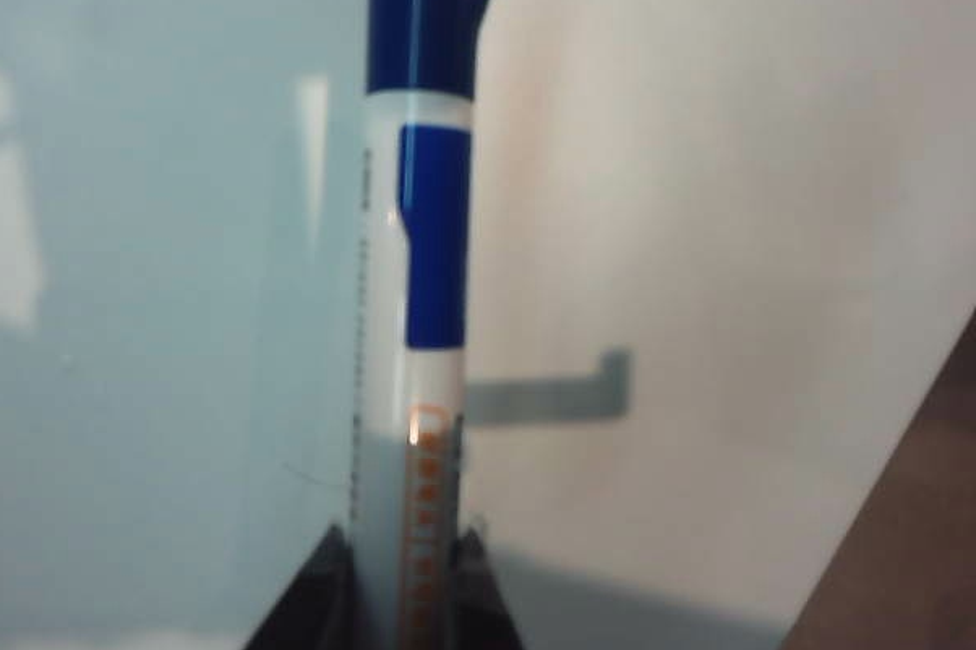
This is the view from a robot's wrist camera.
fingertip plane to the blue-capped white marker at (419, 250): 0.3 inches
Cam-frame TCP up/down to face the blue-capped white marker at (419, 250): Up
